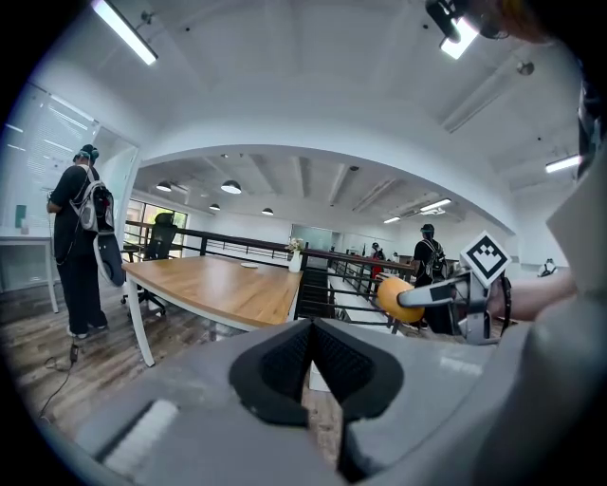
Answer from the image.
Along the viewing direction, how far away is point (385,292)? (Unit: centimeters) 21.7 cm
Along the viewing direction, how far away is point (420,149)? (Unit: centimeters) 147.4 cm
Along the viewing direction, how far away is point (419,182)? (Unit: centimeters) 159.4 cm
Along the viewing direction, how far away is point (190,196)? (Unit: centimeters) 494.7 cm
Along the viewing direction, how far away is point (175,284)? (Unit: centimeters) 51.4 cm
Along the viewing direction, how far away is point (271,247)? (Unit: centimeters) 152.2 cm
